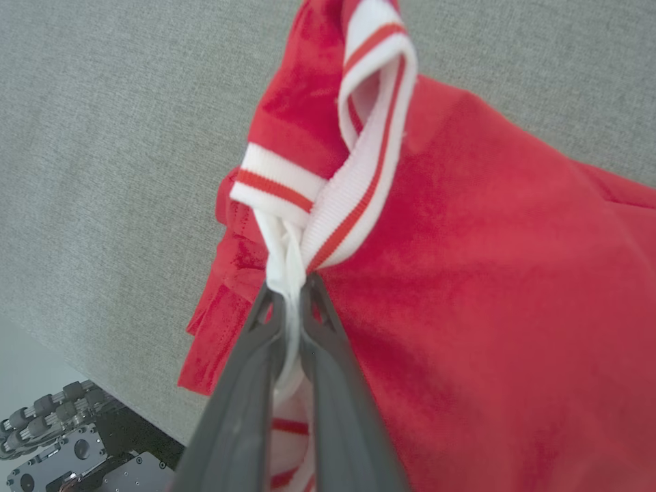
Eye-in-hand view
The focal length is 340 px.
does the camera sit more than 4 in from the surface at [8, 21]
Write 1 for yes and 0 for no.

1

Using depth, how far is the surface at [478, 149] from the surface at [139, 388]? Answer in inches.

around 8.2 in

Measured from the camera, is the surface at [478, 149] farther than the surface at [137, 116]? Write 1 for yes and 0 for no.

0

